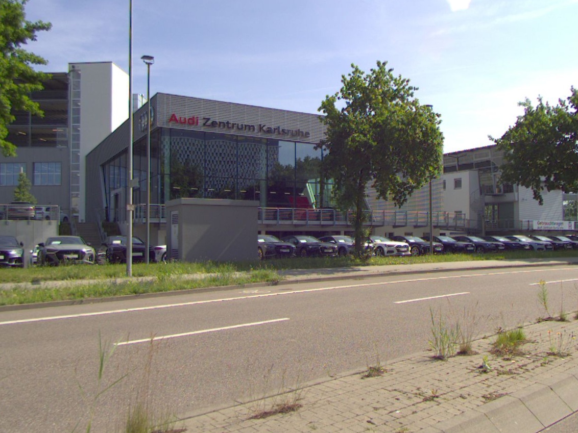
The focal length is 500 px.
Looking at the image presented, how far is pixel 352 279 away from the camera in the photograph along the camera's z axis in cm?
1530

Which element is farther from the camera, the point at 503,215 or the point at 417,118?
the point at 503,215

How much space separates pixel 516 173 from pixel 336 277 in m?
22.8

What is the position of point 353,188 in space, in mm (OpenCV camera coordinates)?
(2929, -1186, 22754)

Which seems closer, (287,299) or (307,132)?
(287,299)

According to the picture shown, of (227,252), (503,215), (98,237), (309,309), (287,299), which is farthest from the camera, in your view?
(503,215)

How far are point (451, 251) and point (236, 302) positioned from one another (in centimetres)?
1848

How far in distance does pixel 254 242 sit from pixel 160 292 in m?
10.4

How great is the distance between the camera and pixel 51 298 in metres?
11.4

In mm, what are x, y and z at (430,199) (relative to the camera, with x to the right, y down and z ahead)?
(14420, -1673, 51523)

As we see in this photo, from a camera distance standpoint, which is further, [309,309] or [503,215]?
[503,215]

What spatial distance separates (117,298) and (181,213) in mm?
9953

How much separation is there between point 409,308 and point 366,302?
1.20 meters

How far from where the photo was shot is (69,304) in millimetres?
10846

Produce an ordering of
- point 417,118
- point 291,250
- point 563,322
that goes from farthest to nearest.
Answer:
point 291,250 > point 417,118 > point 563,322

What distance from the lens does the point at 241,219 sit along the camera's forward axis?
22.9m

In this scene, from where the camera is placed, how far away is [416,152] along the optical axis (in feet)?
77.9

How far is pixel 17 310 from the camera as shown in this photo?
388 inches

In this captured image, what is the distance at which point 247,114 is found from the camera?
4105cm

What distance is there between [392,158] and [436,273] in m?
5.91

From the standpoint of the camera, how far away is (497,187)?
194ft

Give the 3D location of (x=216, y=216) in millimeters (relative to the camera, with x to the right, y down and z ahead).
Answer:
(-3203, 12, 22224)

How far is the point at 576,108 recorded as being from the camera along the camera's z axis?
103 ft
